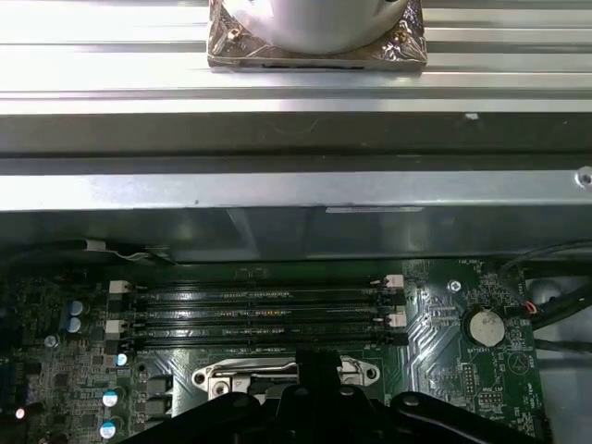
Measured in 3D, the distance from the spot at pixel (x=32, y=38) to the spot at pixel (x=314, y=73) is 8.2 in.
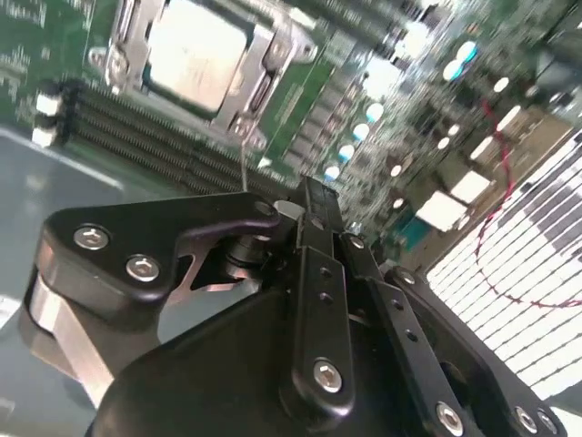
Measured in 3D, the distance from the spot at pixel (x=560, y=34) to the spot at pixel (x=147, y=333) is 8.3 in.
